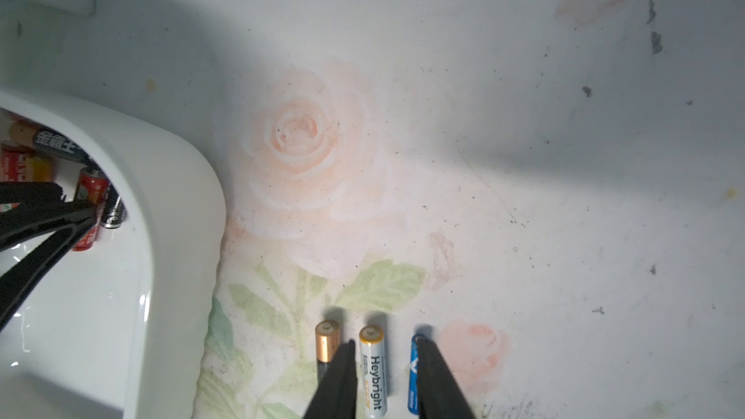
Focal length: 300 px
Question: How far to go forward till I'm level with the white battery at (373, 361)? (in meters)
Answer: 0.046 m from the fingertips.

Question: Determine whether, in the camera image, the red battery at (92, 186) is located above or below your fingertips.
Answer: The red battery at (92, 186) appears above the fingertips in the camera image.

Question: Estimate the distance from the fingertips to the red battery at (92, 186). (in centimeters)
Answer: The gap is 17.2 cm.

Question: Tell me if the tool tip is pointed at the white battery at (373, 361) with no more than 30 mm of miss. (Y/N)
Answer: N

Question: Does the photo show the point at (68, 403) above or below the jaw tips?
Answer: In the photo, the point at (68, 403) is below the jaw tips.

